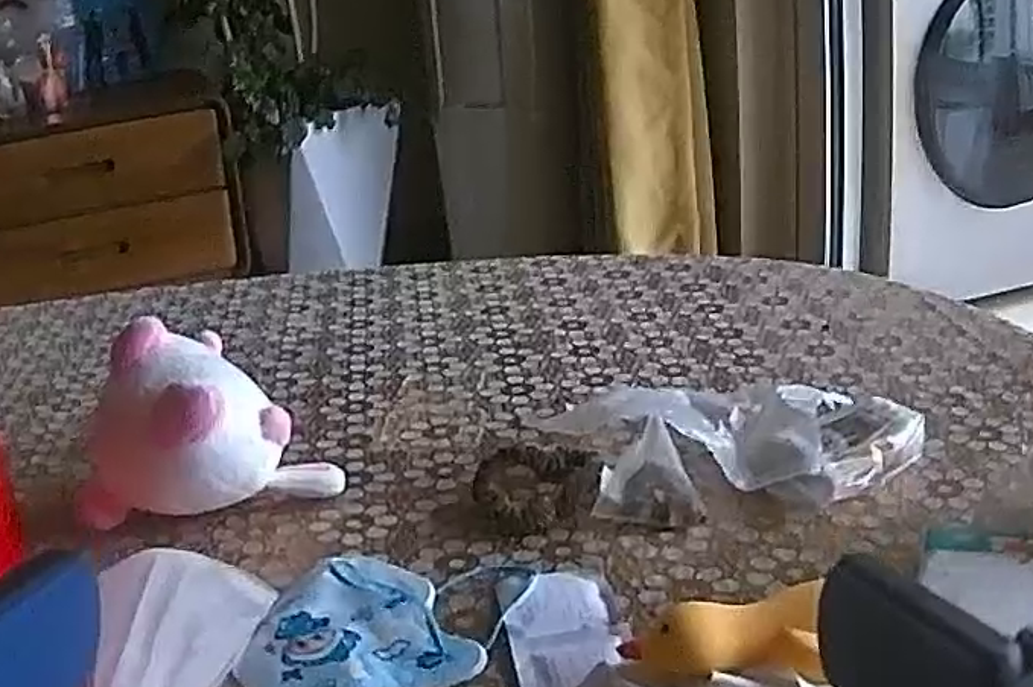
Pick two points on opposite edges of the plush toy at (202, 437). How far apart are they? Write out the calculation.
True size ≈ 8.8 cm
Edge pixels: (189, 339), (213, 509)
Size in pixels = sqrt((213 - 189)^2 + (509 - 339)^2) = 172 px
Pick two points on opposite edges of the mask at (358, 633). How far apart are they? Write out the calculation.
True size ≈ 8.7 cm
Edge pixels: (237, 677), (431, 608)
Size in pixels = sqrt((431 - 237)^2 + (677 - 608)^2) = 206 px
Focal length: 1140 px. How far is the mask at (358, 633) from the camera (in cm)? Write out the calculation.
Distance = focal length * true size / size in pixels = 1140 * 8.7 / 206 = 48.1 cm
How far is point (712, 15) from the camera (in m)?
1.834
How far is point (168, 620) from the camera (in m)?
0.449
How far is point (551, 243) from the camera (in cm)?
210.3
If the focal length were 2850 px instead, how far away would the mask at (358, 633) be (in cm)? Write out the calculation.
Distance = focal length * true size / size in pixels = 2850 * 8.7 / 206 = 120.4 cm
